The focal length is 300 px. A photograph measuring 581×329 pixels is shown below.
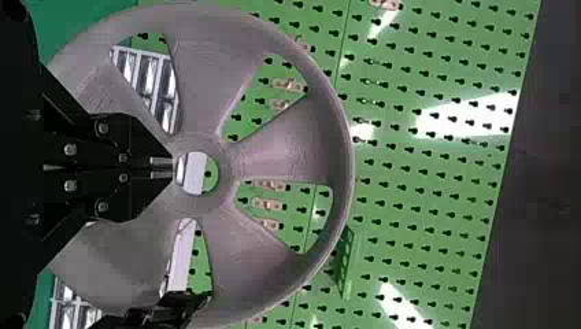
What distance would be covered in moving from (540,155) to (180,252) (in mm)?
1022

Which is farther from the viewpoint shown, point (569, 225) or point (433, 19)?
point (569, 225)

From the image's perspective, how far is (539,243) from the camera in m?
0.89

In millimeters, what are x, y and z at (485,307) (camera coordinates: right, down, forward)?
(593, 427, 885)

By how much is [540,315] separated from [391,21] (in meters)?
0.98

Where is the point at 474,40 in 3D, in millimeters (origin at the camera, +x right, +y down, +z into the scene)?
(479, -327, 758)

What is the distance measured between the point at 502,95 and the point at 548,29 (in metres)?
0.27

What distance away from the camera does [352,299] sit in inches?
30.58

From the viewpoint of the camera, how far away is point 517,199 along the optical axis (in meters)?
0.87

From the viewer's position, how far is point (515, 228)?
876 millimetres

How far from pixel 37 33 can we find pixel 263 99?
430mm

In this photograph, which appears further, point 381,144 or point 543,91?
point 543,91

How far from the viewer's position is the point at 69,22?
492mm

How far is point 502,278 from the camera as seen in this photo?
0.88m

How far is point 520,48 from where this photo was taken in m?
0.77

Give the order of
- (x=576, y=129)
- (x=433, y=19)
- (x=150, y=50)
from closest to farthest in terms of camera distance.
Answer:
(x=150, y=50) < (x=433, y=19) < (x=576, y=129)

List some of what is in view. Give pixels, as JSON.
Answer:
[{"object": "gray ring-shaped hub", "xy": [226, 170]}]

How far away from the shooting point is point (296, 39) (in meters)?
0.73
